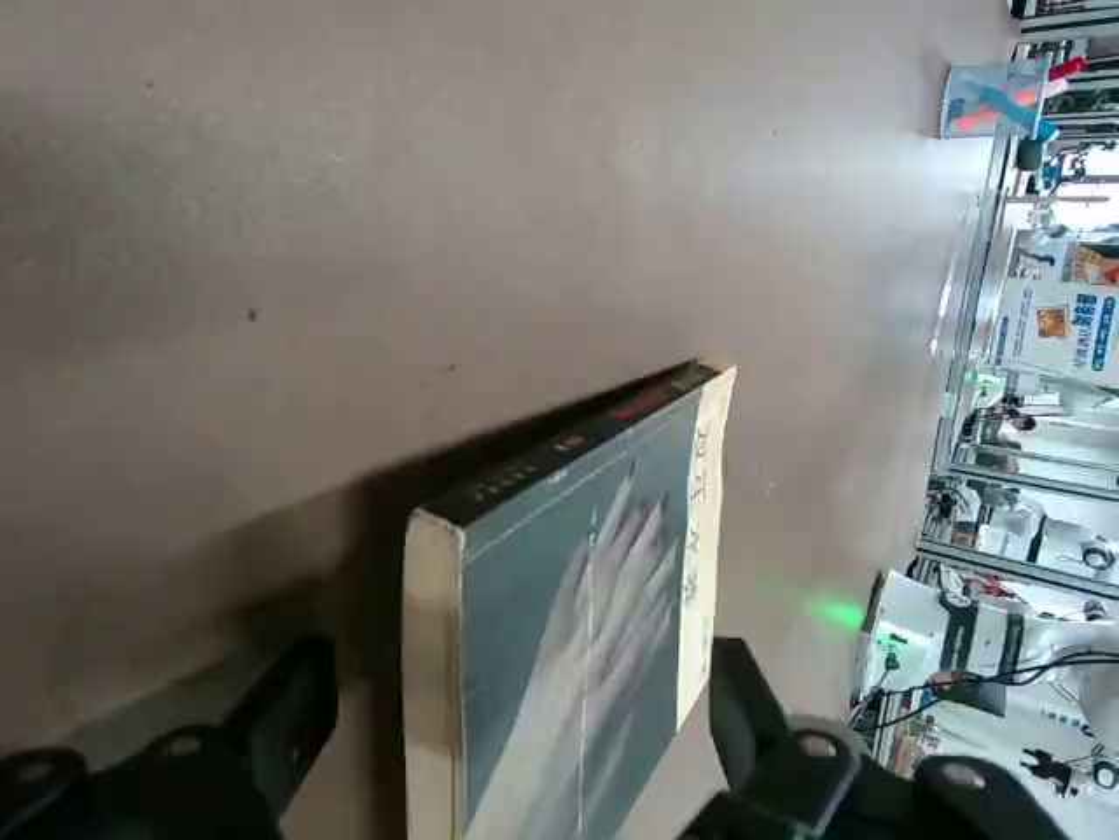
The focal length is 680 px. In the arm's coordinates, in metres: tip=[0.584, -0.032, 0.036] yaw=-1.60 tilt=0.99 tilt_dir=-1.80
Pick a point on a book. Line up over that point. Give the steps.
Book: at (562, 581)
Going straight down, the gripper lands at: (515, 645)
Offset right in the image ≈ 0.024 m
Offset up in the image ≈ 0.005 m
Image right, in the arm's axes = (cos(yaw), sin(yaw)) = (cos(-1.60), sin(-1.60)) = (-0.029, -1.000)
Image up, in the arm's axes = (-sin(yaw), cos(yaw)) = (1.000, -0.029)
Move = offset right · image right + offset up · image up = 0.024 · (-0.029, -1.000) + 0.005 · (1.000, -0.029) = (0.004, -0.024) m
New position = tip + move = (0.584, -0.032) + (0.004, -0.024) = (0.588, -0.056) m
Distance to move = √(0.004² + (-0.024)²) = 0.024 m
Lined up before moving (within 0.02 m)? 0.024 ≥ 0.02, so no
